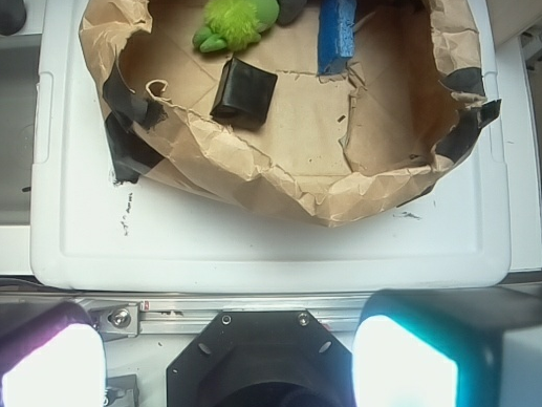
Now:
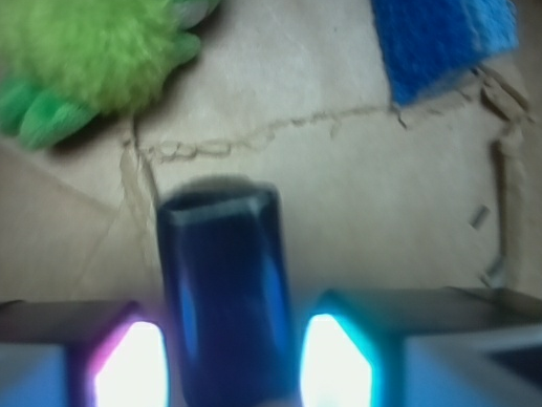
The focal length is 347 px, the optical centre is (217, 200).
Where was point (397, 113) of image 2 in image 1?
[319, 77]
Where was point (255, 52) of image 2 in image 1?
[277, 46]
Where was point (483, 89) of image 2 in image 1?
[349, 75]
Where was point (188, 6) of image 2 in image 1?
[262, 24]
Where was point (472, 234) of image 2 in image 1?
[337, 124]
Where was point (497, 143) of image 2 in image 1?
[351, 95]
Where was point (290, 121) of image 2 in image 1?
[282, 71]
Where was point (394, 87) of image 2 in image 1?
[318, 67]
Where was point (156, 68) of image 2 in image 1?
[249, 37]
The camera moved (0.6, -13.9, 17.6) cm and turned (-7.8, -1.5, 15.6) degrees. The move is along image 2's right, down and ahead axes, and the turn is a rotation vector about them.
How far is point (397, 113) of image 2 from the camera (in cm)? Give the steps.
Same point in image 1: (319, 77)
Lens distortion: small
Without the rotation = (319, 77) rotated by (7.8, 1.5, -15.6) degrees = (290, -6)
Parallax in y = -6 - 113 = -119 px
Pixels from centre = -6 - 200 = -206 px
Depth = (focal length * move down - pixels from centre * move ahead) / parallax = (347 * (-13.9) - (-206) * 17.6) / (-119) = (-4823.3 - (-3625.6)) / (-119) = -1197.7 / (-119) = 10.1 cm
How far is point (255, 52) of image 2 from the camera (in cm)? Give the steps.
Same point in image 1: (277, 46)
Lens distortion: small
Without the rotation = (277, 46) rotated by (7.8, 1.5, -15.6) degrees = (237, -28)
Parallax in y = -28 - 52 = -80 px
Pixels from centre = -28 - 200 = -228 px
Depth = (focal length * move down - pixels from centre * move ahead) / parallax = (347 * (-13.9) - (-228) * 17.6) / (-80) = (-4823.3 - (-4012.8)) / (-80) = -810.5 / (-80) = 10.1 cm
